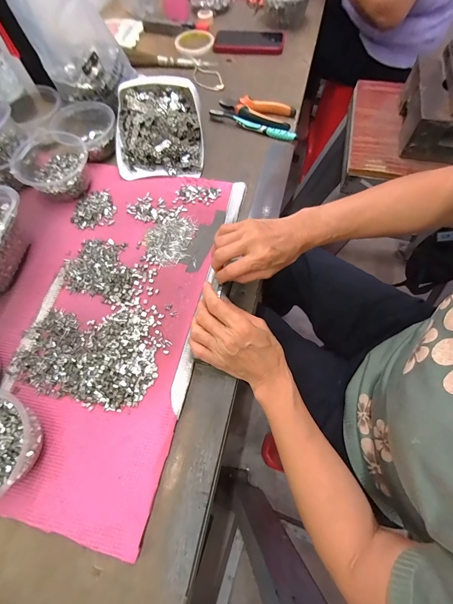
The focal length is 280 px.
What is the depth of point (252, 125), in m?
0.551
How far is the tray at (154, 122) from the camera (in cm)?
50.3
